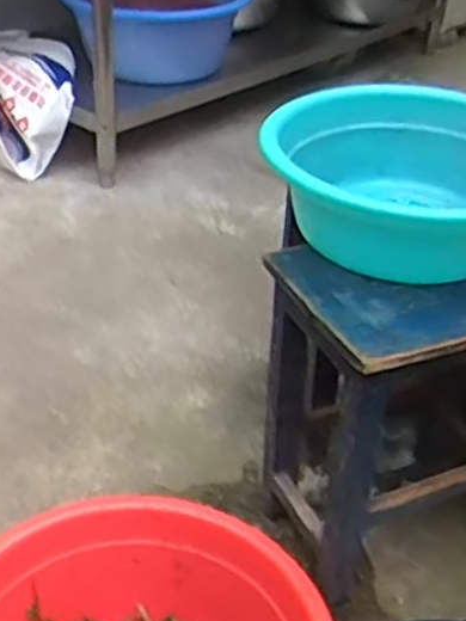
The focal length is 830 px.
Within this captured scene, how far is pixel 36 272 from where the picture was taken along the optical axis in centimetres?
160.4

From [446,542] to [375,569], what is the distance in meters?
0.113

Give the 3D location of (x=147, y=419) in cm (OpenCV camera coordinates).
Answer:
(-13.7, 17.4, 132.0)

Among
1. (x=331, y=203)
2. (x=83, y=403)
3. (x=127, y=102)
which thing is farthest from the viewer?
(x=127, y=102)

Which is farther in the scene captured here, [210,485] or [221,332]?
[221,332]

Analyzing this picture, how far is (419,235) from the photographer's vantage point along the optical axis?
2.759 feet

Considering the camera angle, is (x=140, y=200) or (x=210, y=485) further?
(x=140, y=200)

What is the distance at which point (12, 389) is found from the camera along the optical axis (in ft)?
4.431

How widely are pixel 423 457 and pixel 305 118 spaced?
58.3 centimetres

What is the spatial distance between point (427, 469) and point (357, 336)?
1.777 feet

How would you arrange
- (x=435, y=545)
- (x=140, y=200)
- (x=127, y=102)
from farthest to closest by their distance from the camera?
(x=127, y=102)
(x=140, y=200)
(x=435, y=545)

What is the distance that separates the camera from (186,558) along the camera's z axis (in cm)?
96.5

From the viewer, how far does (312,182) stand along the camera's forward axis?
0.863 metres

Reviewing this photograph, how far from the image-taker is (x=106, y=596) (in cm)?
98.6

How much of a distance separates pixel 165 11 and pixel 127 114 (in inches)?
11.75

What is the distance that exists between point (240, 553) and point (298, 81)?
2.114 meters

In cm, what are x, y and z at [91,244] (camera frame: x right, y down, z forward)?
(-29.7, -13.9, 173.1)

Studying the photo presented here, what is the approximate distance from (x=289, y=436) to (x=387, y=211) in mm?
397

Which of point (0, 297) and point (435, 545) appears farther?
point (0, 297)

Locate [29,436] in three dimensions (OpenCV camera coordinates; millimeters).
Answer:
(-312, 193, 1260)

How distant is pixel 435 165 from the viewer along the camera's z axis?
41.93 inches

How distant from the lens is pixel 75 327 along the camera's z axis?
149.4 cm

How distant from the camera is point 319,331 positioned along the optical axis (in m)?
0.870
